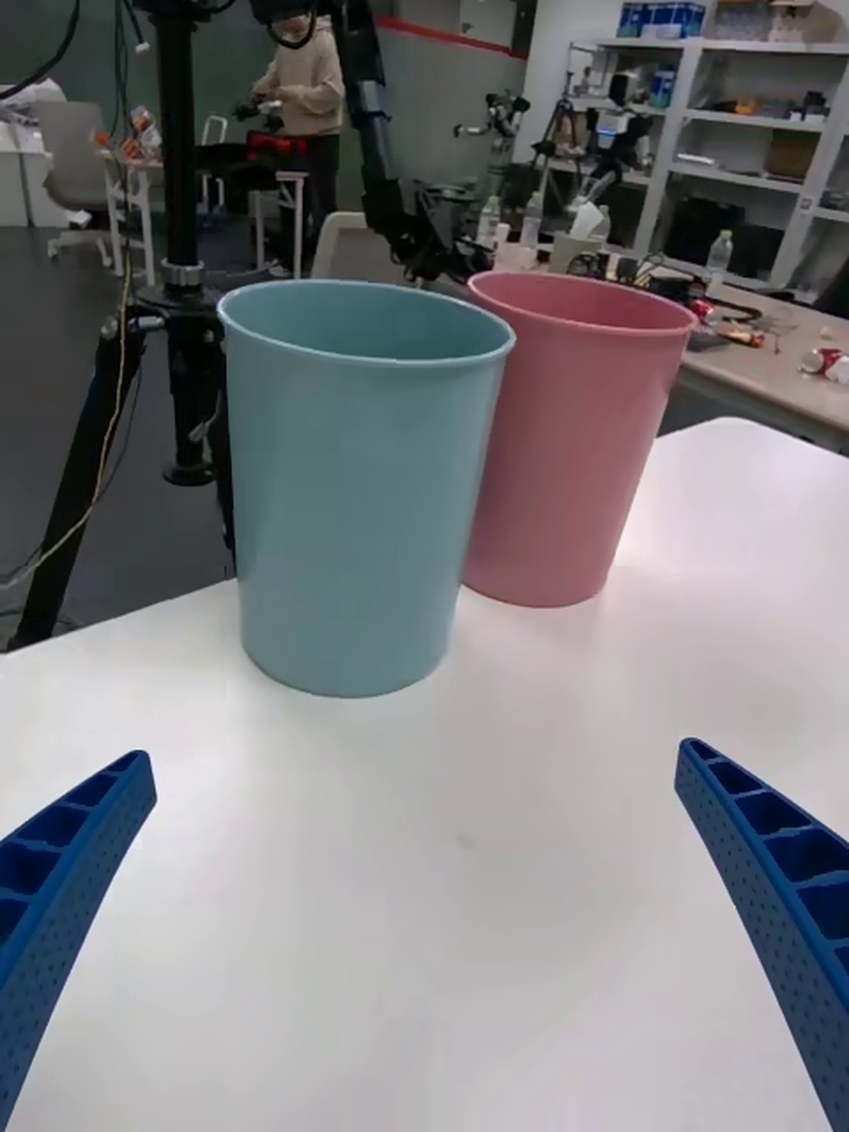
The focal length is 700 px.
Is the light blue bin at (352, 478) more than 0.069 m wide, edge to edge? yes
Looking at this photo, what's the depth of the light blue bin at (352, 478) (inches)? 14.0 in
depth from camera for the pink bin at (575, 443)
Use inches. 18.5 in
